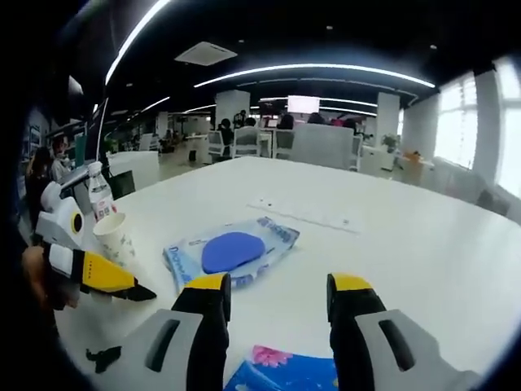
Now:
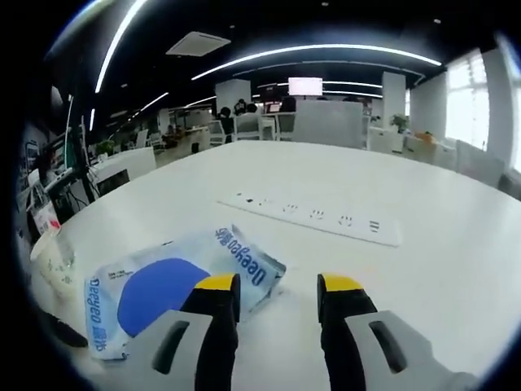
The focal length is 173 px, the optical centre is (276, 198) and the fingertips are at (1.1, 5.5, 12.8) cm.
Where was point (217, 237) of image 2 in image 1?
[258, 222]
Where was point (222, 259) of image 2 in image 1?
[266, 232]
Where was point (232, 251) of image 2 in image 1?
[270, 228]
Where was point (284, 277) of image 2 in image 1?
[299, 238]
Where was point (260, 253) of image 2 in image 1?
[286, 227]
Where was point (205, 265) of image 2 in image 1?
[257, 235]
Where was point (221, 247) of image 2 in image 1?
[263, 227]
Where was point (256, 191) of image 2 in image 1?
[274, 198]
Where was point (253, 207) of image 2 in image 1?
[274, 209]
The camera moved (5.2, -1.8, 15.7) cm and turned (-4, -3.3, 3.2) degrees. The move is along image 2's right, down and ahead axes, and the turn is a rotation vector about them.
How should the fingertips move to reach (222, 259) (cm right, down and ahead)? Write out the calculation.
In image 1: (266, 232)
Lens distortion: small
Without the rotation = (266, 232) rotated by (4, 3.3, -3.2) degrees = (278, 220)
Disparity in x = 278 - 222 = 56 px
Pixels from centre = 278 - 276 = 2 px
Depth = (focal length * move right - pixels from centre * move ahead) / disparity = (173 * 5.2 - 2 * 15.7) / 56 = (899.6 - 31.4) / 56 = 868.2 / 56 = 15.5 cm
Right of the camera ~ -5.3 cm
Down from the camera ~ 5.9 cm
From the fingertips = (right, down, depth) - fingertips = (-5.3, 5.9, 15.5) - (1.1, 5.5, 12.8) = (-6.4, 0.4, 2.7) cm
If I closed now, would that point be between the fingertips? no
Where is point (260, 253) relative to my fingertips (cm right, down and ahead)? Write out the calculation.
In image 1: (286, 227)
Lens distortion: small
Without the rotation = (286, 227) rotated by (4, 3.3, -3.2) degrees = (297, 214)
Disparity in y = 214 - 253 = -39 px
Pixels from centre = 214 - 198 = 16 px
Depth = (focal length * move down - pixels from centre * move ahead) / disparity = (173 * (-1.8) - 16 * 15.7) / (-39) = (-311.4 - 251.2) / (-39) = -562.6 / (-39) = 14.4 cm
Right of the camera ~ -1.5 cm
Down from the camera ~ 4.8 cm
From the fingertips = (right, down, depth) - fingertips = (-1.5, 4.8, 14.4) - (1.1, 5.5, 12.8) = (-2.6, -0.7, 1.6) cm
If I closed now, would that point be between the fingertips? no
